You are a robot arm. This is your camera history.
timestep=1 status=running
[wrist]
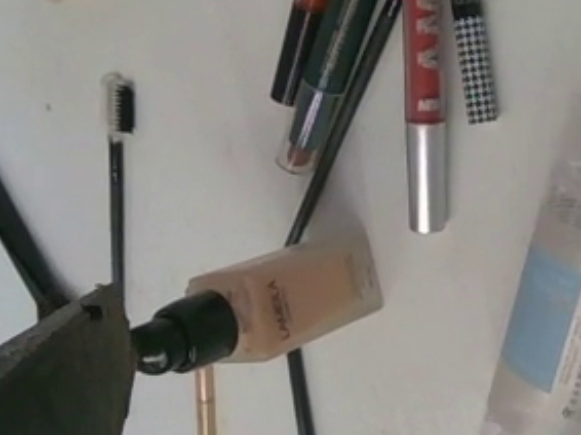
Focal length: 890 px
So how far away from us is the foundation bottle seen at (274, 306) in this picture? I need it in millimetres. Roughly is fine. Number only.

301

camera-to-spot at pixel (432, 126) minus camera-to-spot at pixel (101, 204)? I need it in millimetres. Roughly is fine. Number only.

-160

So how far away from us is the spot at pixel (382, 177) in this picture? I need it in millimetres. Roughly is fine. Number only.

329

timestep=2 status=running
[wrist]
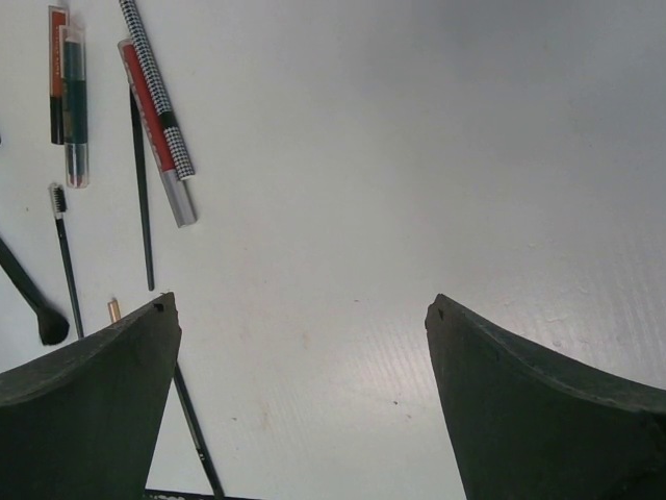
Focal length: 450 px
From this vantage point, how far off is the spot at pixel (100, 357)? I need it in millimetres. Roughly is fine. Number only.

90

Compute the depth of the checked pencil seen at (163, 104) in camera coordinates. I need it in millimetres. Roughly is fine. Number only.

293

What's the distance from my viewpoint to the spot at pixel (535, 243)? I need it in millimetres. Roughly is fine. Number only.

210

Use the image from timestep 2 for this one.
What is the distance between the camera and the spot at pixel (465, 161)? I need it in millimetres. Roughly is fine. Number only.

216

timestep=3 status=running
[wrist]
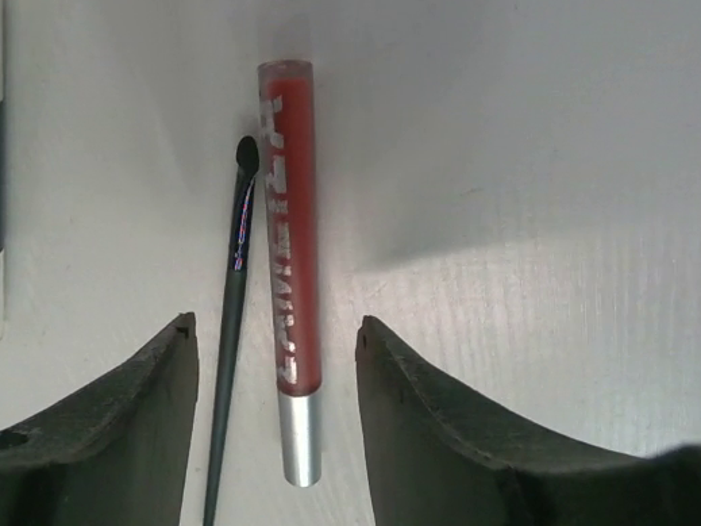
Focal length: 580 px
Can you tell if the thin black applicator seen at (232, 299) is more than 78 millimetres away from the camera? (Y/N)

Y

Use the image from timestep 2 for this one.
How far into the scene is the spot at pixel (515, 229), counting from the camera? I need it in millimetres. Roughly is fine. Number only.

212

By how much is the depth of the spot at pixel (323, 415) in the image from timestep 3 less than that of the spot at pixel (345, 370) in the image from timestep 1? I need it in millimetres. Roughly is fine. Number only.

172

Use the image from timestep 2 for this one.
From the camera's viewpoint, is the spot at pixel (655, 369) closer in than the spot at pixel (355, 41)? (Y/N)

Y

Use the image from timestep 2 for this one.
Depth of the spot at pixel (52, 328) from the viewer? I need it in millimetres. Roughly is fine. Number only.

428

